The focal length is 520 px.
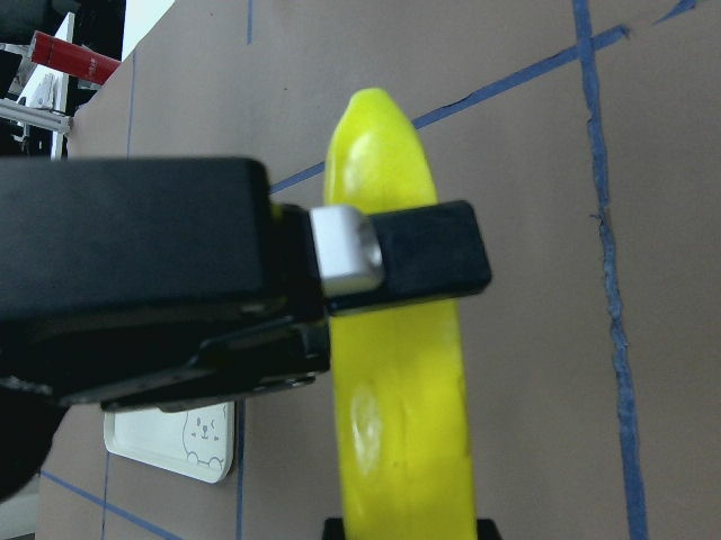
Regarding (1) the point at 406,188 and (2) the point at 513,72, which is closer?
(1) the point at 406,188

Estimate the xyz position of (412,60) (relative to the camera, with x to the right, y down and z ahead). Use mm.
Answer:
(43, -174, 434)

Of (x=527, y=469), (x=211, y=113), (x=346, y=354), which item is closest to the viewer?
(x=346, y=354)

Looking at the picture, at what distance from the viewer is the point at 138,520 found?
716 mm

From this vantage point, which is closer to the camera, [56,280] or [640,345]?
[56,280]

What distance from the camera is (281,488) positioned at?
498 mm

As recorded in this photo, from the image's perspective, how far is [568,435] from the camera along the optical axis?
1.004ft

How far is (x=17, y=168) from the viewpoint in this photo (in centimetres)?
8.4

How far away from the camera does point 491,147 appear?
0.37 metres

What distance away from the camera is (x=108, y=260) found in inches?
3.26

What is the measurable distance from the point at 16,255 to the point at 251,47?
0.63 metres

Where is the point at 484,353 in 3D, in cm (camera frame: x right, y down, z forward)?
(8.3, 5.8, 35.3)

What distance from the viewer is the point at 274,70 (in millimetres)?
594

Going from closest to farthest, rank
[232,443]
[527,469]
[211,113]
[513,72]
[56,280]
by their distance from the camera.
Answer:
[56,280] < [527,469] < [513,72] < [232,443] < [211,113]

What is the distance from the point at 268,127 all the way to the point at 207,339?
514 mm

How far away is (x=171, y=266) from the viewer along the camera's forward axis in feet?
0.28

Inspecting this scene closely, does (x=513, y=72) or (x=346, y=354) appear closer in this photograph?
(x=346, y=354)

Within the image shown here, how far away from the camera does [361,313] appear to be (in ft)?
0.36

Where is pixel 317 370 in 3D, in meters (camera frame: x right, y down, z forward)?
(-0.013, 0.030, 0.154)

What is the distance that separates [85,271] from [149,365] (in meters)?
0.04

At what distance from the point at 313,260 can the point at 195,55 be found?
0.76 meters
